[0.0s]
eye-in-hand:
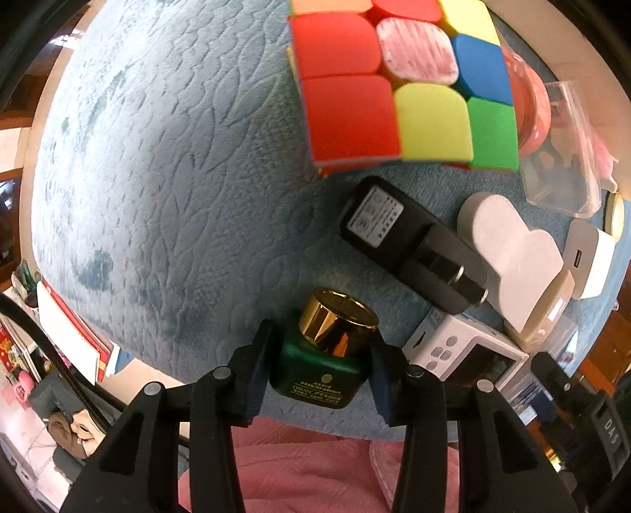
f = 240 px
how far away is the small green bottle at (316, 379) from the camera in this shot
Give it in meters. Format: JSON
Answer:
{"result_m": 0.088}
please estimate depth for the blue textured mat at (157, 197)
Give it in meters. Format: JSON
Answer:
{"result_m": 0.092}
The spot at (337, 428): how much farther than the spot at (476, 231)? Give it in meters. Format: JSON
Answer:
{"result_m": 0.062}
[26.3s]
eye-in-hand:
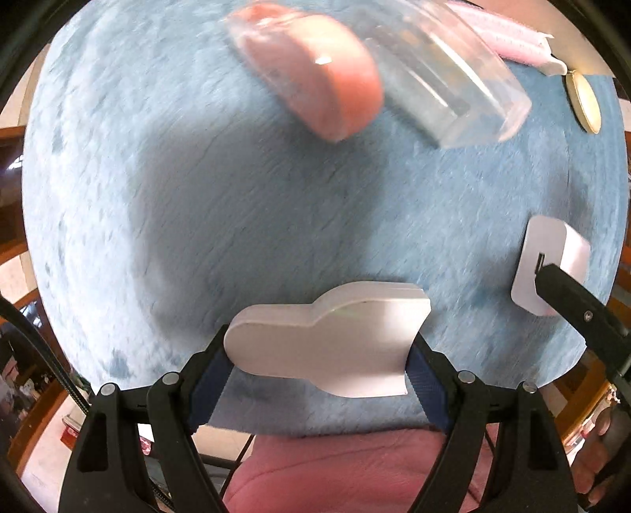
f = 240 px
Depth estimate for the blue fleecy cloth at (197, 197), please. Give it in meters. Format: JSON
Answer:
{"result_m": 0.072}
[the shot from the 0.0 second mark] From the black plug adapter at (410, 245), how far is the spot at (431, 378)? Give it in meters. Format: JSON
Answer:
{"result_m": 0.047}
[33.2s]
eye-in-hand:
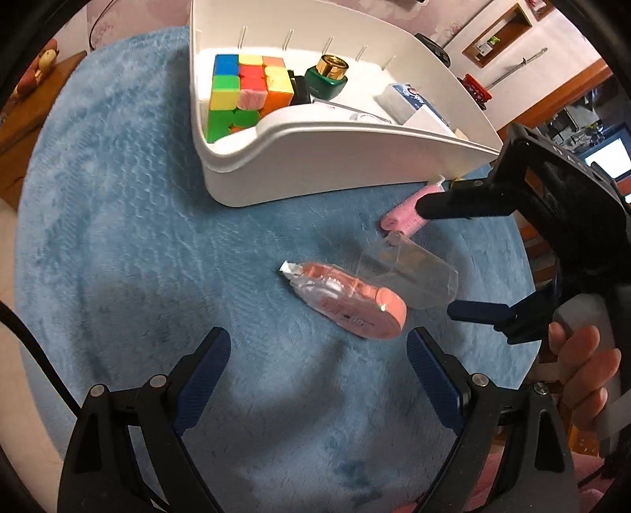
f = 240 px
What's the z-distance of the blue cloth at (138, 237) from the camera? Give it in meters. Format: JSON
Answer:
{"result_m": 0.128}
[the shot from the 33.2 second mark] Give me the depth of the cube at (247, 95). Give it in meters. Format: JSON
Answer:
{"result_m": 0.128}
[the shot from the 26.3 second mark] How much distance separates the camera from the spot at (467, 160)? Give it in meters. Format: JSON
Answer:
{"result_m": 0.069}
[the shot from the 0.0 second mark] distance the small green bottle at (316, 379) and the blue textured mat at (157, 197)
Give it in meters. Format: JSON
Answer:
{"result_m": 0.105}
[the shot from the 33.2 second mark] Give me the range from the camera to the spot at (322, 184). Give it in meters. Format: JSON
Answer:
{"result_m": 0.166}
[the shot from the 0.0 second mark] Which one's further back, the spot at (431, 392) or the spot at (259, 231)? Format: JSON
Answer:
{"result": "spot at (259, 231)"}
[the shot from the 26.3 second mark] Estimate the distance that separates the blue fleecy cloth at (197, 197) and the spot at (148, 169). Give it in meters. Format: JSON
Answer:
{"result_m": 0.024}
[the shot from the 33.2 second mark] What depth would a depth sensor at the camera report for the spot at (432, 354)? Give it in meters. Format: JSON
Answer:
{"result_m": 0.085}
